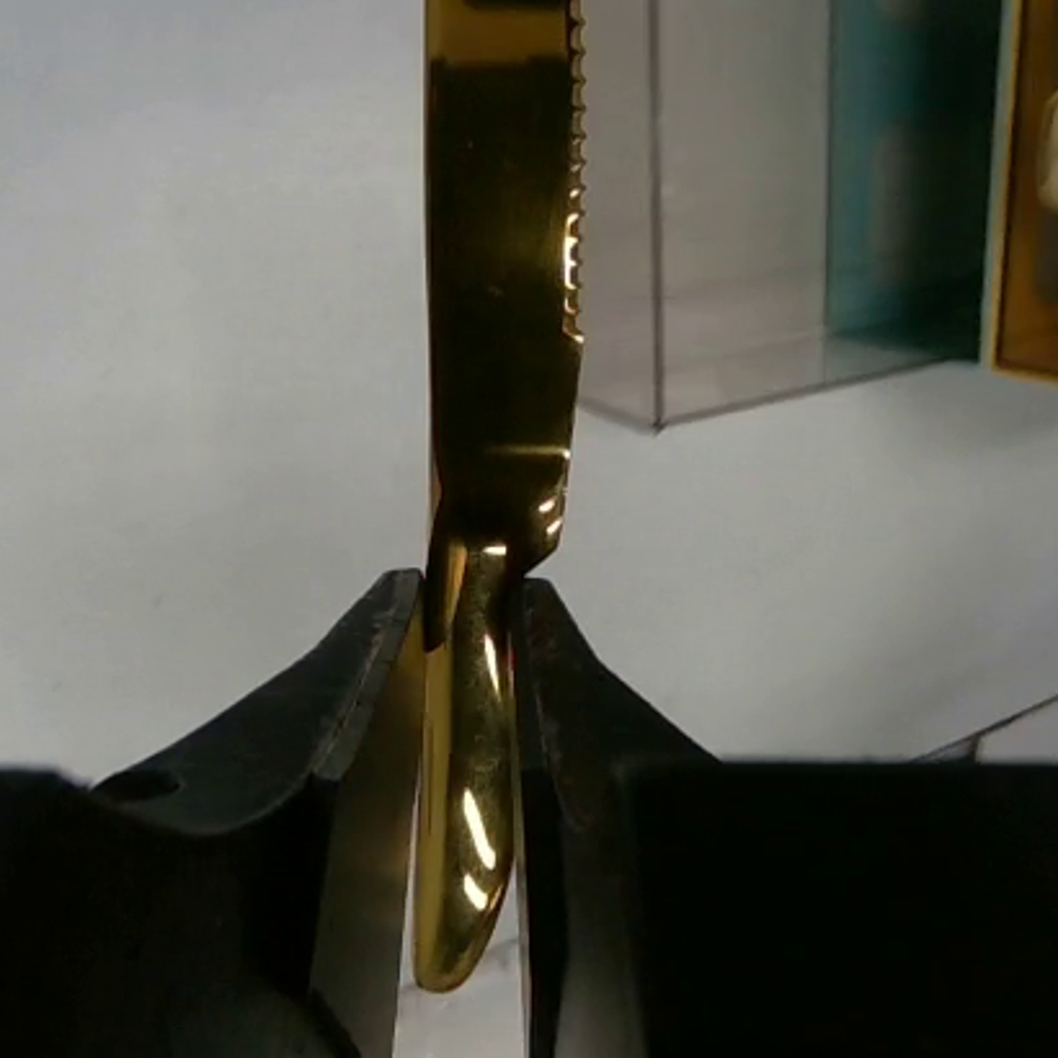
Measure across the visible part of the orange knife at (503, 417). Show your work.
Real span ≈ 1.8 cm
Endpoints: (432, 416), (574, 418)
Span in the image = √((574 - 432)² + (418 - 416)²) = 142 px
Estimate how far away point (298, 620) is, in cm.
35.0
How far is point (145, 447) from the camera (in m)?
0.31
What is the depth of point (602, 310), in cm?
38.3
